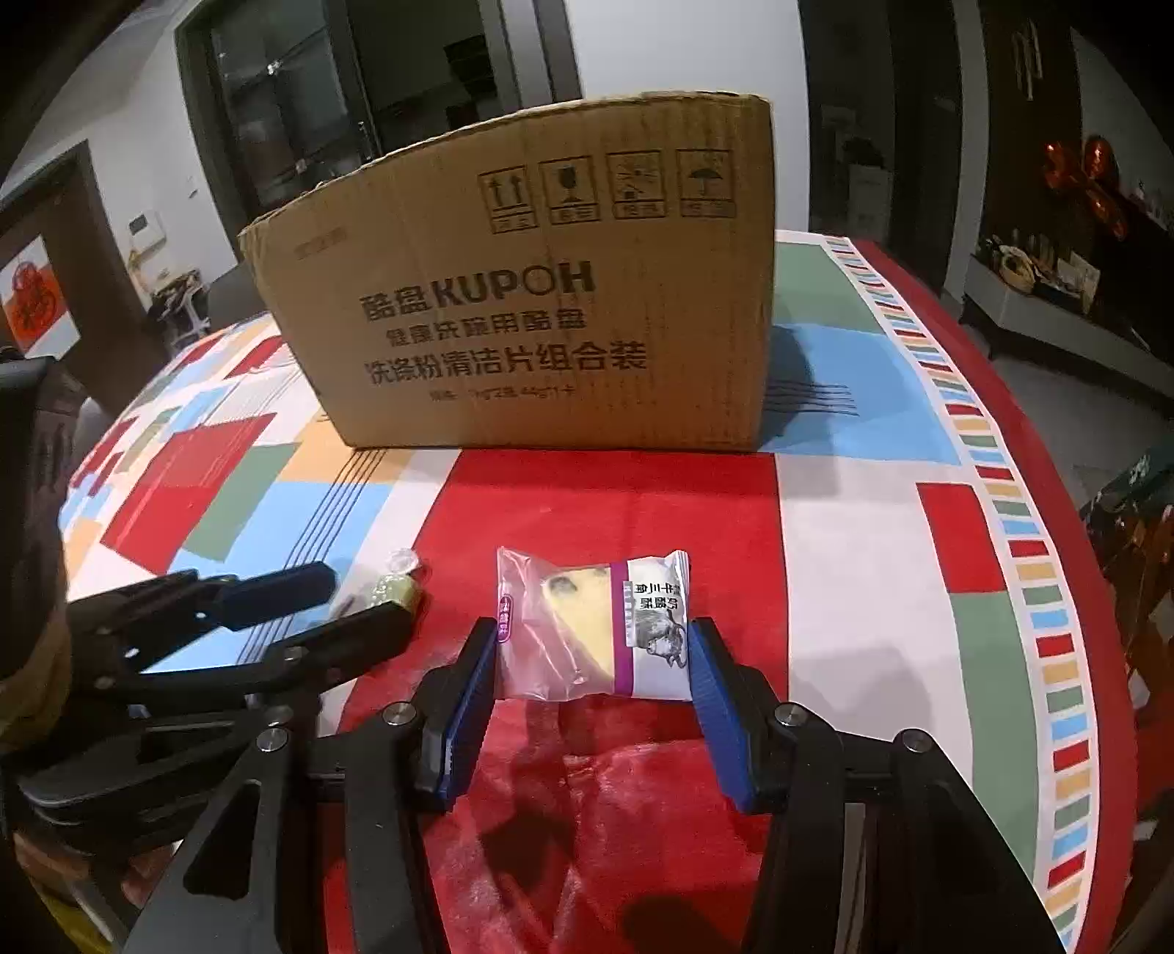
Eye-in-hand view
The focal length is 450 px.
- Toward the small snack at x=580, y=630 in the image: is the brown cardboard box at x=552, y=276 moved up or down?
- Down.
- Does the small snack at x=580, y=630 measure narrower than 6cm?
- Yes.
